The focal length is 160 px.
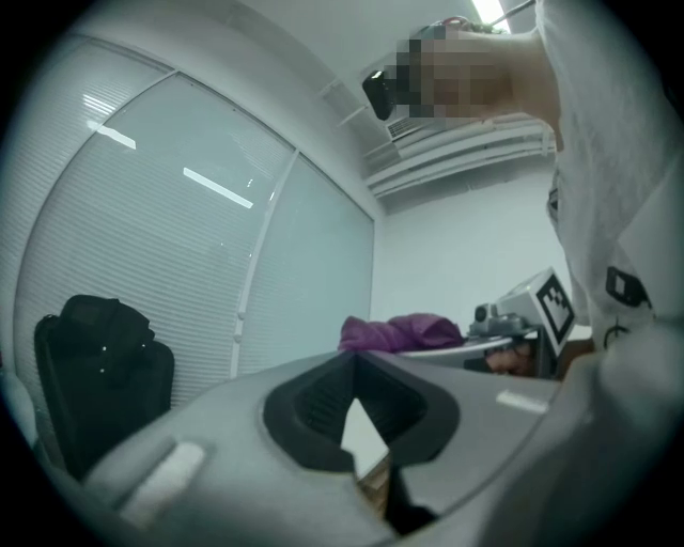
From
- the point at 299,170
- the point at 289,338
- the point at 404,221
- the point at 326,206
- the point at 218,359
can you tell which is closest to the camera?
the point at 218,359

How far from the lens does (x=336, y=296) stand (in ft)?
4.070

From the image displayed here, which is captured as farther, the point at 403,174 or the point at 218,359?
the point at 403,174

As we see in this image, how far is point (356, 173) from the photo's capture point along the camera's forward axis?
5.369ft

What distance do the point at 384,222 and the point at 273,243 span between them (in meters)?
1.479

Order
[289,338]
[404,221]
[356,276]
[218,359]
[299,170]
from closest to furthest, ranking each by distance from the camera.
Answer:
[218,359] < [289,338] < [299,170] < [356,276] < [404,221]

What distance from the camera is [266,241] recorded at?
34.29 inches

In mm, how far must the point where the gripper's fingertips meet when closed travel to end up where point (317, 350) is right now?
1071

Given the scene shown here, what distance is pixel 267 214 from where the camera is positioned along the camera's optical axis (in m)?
0.882

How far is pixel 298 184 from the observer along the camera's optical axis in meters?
1.071

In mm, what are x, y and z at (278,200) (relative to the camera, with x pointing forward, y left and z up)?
(945, 433, 464)

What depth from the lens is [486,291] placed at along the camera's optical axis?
3.602 feet

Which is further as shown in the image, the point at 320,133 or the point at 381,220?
the point at 381,220

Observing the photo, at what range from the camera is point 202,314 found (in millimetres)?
582

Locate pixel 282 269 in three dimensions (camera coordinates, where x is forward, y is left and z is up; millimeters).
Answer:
(933, 379, 14)

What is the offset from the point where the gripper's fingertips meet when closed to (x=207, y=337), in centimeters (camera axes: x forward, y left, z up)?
(47.3, 64.7, -25.0)

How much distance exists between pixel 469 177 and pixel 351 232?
5.591ft

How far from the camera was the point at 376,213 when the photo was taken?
72.96 inches

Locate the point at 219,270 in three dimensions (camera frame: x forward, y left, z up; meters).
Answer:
(0.666, 0.611, 0.006)

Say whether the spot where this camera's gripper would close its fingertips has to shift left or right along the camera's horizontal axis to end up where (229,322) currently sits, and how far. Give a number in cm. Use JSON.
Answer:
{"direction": "left", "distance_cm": 57.8}

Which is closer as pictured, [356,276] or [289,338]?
[289,338]

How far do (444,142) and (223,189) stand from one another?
1.915 metres

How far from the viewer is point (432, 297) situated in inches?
53.12

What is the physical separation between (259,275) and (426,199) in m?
2.013

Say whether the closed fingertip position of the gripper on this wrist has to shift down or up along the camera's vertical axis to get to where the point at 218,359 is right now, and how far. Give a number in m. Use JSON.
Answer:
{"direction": "down", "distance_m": 0.367}

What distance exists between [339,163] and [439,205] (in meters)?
1.229

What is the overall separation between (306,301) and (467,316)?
1282mm
